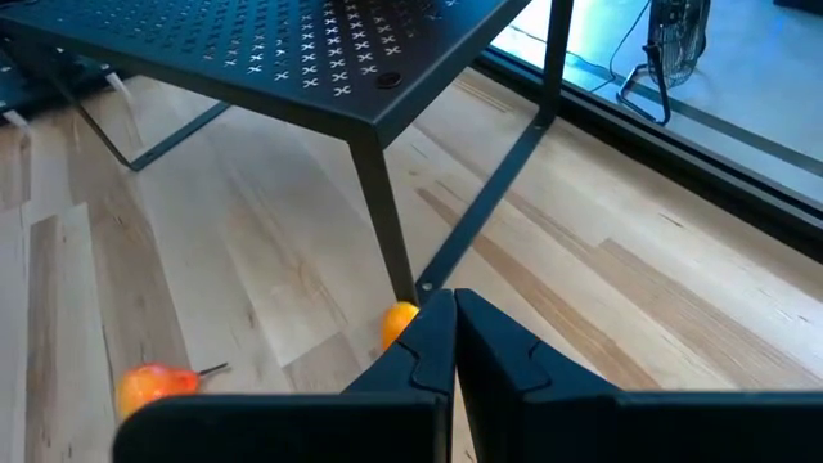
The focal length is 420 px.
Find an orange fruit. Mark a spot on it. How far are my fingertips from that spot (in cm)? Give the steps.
Where the fingertips would meet: pixel (460, 302), depth ≈ 10.9 cm
Orange fruit: pixel (395, 315), depth ≈ 21.4 cm
Forward = object depth - fingertip depth = 21.4 - 10.9 = 10.5 cm
Right of the fingertips ≈ -2.3 cm
Down from the fingertips ≈ 2.5 cm
Distance = √(forward² + right² + down²) = √(10.5² + (-2.3)² + 2.5²) = 11.0 cm
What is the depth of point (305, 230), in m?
0.298
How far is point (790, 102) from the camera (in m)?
1.584
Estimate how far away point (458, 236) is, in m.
0.276
